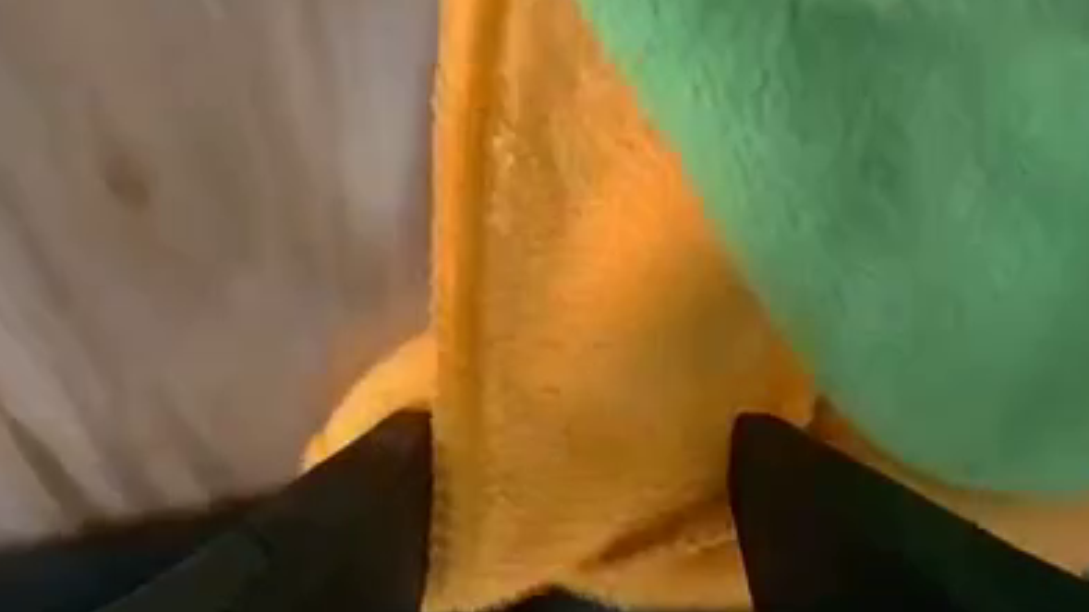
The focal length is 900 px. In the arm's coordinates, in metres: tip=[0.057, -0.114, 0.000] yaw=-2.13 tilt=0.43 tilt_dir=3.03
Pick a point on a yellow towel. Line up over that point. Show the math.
Yellow towel: at (599, 350)
Spot straight below the gripper: (591, 452)
Error right in the picture ≈ 0.002 m
Error up in the picture ≈ 0.014 m
Picture right, in the arm's axes = (cos(yaw), sin(yaw)) = (cos(-2.13), sin(-2.13)) = (-0.531, -0.848)
Picture up, in the arm's axes = (-sin(yaw), cos(yaw)) = (0.848, -0.531)
Move = error right * picture right + error up * picture up = 0.002 * (-0.531, -0.848) + 0.014 * (0.848, -0.531) = (0.011, -0.009) m
New position = tip + move = (0.057, -0.114) + (0.011, -0.009) = (0.068, -0.123) m
Distance to move = sqrt(0.011^2 + (-0.009)^2) = 0.014 m
Lined up already (within 0.02 m)? 0.014 < 0.02, so yes
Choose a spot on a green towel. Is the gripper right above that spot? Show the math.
Green towel: at (993, 20)
Spot straight below the gripper: (591, 452)
Error right in the picture ≈ 0.038 m
Error up in the picture ≈ 0.050 m
Picture right, in the arm's axes = (cos(yaw), sin(yaw)) = (cos(-2.13), sin(-2.13)) = (-0.531, -0.848)
Picture up, in the arm's axes = (-sin(yaw), cos(yaw)) = (0.848, -0.531)
Move = error right * picture right + error up * picture up = 0.038 * (-0.531, -0.848) + 0.050 * (0.848, -0.531) = (0.022, -0.059) m
New position = tip + move = (0.057, -0.114) + (0.022, -0.059) = (0.079, -0.173) m
Distance to move = sqrt(0.022^2 + (-0.059)^2) = 0.063 m
Lined up (within 0.02 m)? 0.063 >= 0.02, so no
